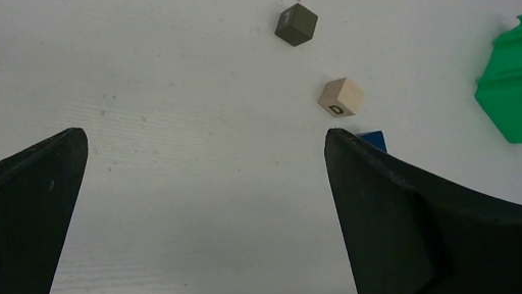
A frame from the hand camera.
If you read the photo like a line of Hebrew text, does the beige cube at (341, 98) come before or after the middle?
before
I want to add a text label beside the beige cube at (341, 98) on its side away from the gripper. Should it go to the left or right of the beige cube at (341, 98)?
right
